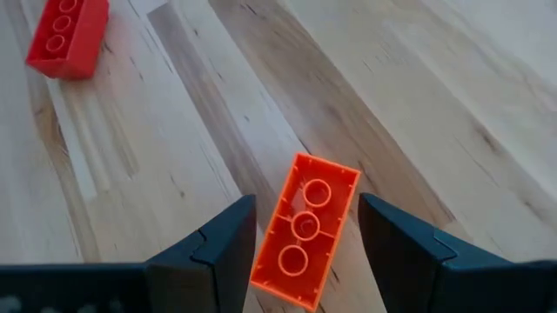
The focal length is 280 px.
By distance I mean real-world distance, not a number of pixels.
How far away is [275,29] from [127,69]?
4.20 inches

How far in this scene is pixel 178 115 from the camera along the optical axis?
177 mm

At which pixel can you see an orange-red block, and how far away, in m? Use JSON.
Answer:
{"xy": [306, 228], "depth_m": 0.130}

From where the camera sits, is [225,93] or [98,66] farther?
[98,66]

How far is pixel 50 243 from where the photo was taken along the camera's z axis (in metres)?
0.164

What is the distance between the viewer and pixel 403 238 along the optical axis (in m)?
0.072

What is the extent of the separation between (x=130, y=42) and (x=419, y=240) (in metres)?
0.223

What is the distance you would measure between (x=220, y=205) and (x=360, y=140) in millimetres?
85

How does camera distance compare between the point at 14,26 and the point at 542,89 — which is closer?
the point at 542,89

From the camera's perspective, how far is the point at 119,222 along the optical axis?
0.161 m

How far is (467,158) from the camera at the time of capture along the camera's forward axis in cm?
14.4

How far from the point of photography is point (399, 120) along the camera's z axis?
155mm

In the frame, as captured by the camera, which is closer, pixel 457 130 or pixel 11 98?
pixel 457 130

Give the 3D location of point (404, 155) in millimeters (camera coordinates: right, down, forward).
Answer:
(64, -1, 149)

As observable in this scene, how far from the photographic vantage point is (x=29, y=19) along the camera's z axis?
0.227 m

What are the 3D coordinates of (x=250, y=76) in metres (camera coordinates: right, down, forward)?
(-0.021, -0.051, 0.178)

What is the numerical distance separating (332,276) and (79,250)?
0.143 meters

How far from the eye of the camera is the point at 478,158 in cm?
14.3
